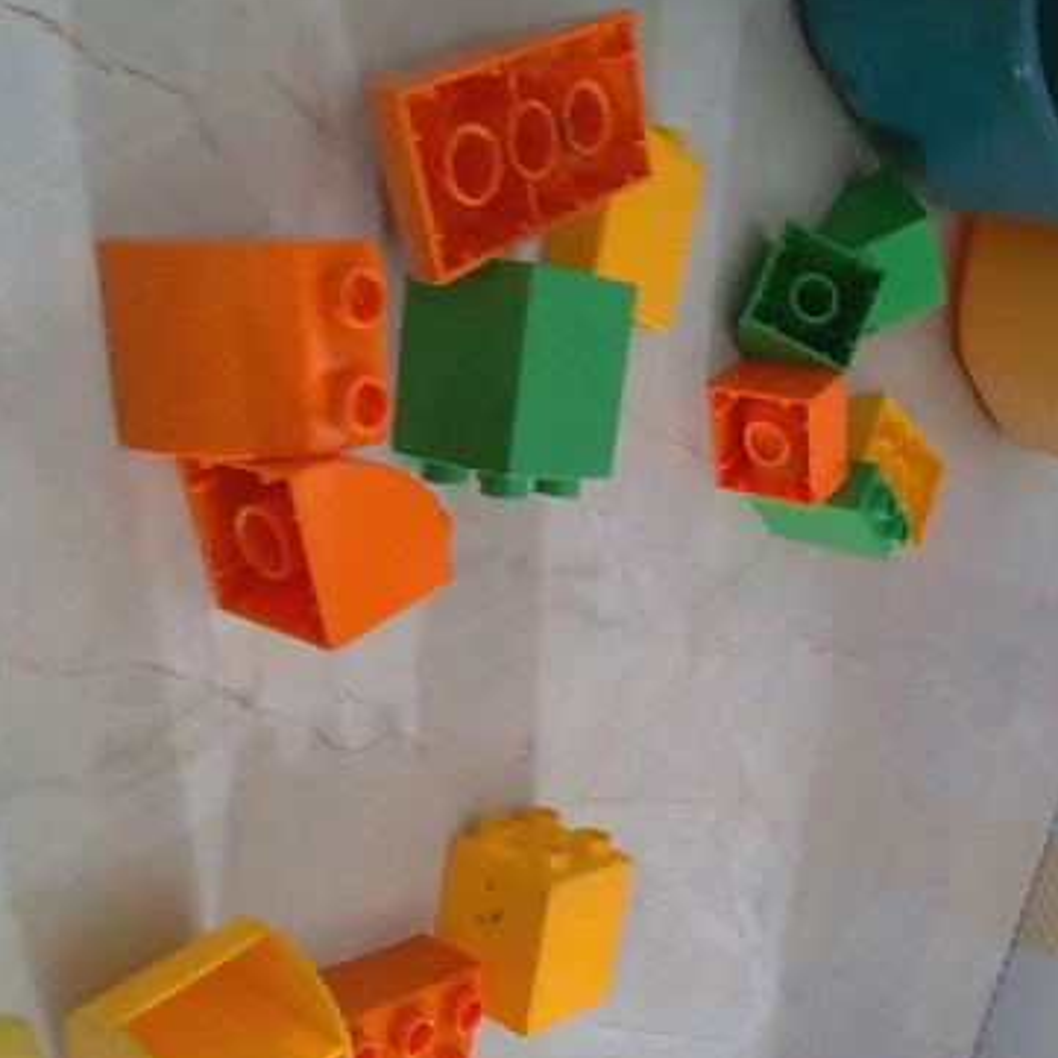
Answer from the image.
(1) Does the yellow lego at 543,912 have a width larger than 1 inch?
[A] No [B] Yes
Solution: [B] Yes
(2) From the orange brick at 408,1030 to the yellow lego at 543,912: what is the 3D move in camera-relative left/right, up/down and forward/back?
[A] right: 1.1 inches / down: 0.8 inches / forward: 0.6 inches [B] right: 1.1 inches / up: 0.8 inches / forward: 0.6 inches [C] left: 1.1 inches / down: 0.8 inches / forward: 0.6 inches [D] left: 1.1 inches / up: 0.8 inches / forward: 0.6 inches
Solution: [B] right: 1.1 inches / up: 0.8 inches / forward: 0.6 inches
